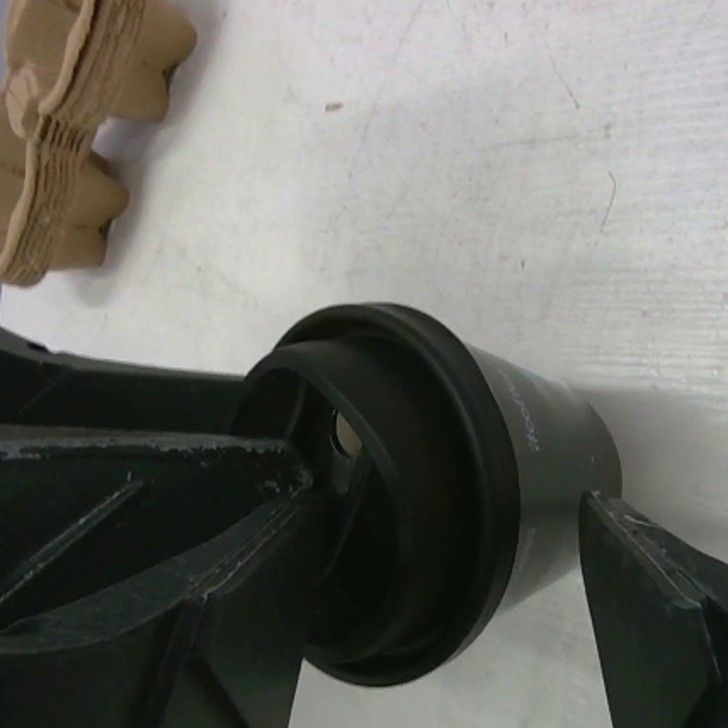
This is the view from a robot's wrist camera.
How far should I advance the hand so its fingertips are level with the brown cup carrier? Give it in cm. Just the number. 27.6
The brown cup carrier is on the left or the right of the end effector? left
